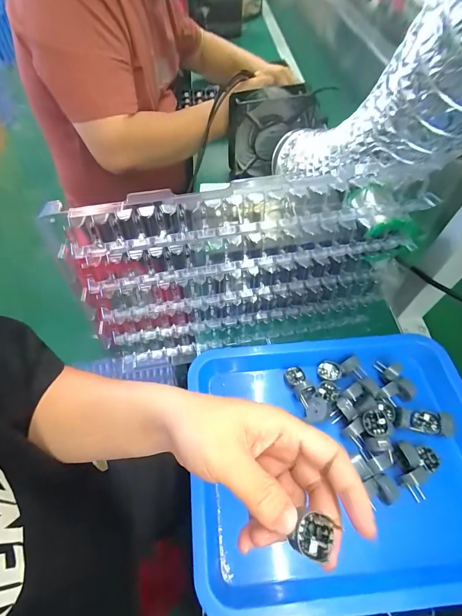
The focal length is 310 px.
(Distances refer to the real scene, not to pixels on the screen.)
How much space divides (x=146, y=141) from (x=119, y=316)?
0.402 meters

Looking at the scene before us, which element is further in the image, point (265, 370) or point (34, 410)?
point (265, 370)

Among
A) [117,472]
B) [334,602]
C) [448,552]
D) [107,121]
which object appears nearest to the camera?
[334,602]

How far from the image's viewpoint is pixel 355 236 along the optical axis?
13.62 inches

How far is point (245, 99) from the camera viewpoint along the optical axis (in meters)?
0.574

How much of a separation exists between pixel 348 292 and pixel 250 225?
0.580 feet

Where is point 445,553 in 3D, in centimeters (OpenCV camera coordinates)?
(21.5, 24.8, 31.3)

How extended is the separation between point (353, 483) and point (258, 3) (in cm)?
156.7

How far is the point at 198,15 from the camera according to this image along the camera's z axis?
1.154 meters

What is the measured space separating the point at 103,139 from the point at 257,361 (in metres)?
0.485

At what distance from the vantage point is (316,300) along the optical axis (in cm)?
40.8

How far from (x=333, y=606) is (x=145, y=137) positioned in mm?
699

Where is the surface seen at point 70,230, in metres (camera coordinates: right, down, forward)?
(-0.141, -0.068, 0.271)

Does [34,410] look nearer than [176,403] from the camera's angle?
No

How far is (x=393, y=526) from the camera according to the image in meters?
0.336

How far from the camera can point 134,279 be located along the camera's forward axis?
0.314 meters

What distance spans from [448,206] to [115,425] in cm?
41.6

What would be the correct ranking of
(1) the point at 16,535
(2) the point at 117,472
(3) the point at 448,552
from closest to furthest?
(1) the point at 16,535 < (3) the point at 448,552 < (2) the point at 117,472

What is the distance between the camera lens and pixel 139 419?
25.7cm

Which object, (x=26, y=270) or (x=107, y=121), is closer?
(x=107, y=121)

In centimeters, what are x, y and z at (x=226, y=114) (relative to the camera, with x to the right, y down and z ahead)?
(-1.0, -38.2, 62.7)

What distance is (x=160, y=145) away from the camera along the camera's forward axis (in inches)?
23.56

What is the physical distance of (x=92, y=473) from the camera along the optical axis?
0.380 meters
